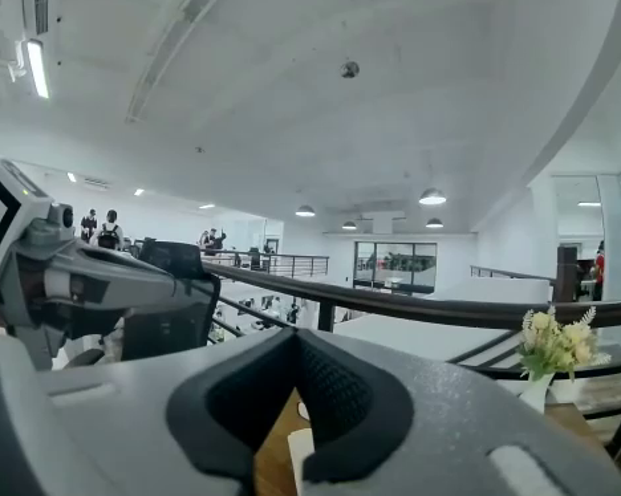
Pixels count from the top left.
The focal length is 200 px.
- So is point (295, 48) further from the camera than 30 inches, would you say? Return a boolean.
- true
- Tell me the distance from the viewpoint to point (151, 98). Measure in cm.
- 225.8 centimeters
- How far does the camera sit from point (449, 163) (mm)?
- 3643 millimeters
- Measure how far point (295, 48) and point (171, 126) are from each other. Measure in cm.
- 286.9 centimeters
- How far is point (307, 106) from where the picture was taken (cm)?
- 277.4 centimeters
